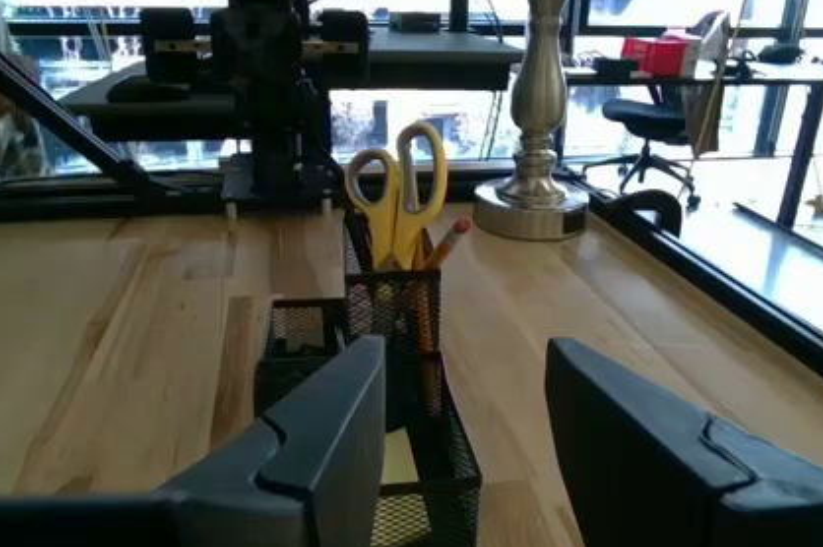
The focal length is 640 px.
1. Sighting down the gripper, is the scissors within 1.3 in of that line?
No
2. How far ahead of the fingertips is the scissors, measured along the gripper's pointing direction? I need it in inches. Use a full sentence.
Projected onto the approach axis, the distance from the fingertips to the scissors comes to 11.6 in.
